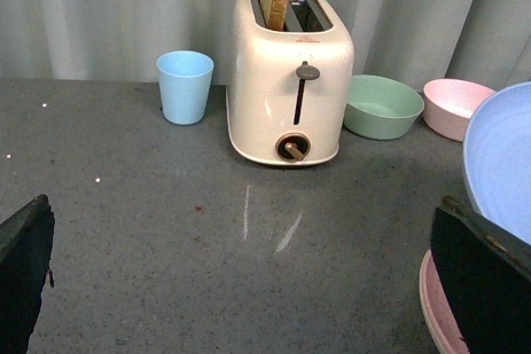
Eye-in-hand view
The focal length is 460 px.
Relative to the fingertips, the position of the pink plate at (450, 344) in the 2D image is lower.
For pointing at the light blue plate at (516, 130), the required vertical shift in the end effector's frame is down.
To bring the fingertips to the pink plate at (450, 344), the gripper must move 0.185m right, 0.258m down and 0.138m forward.
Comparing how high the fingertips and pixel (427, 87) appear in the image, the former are lower.
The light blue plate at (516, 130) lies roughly 0.339m from the fingertips.
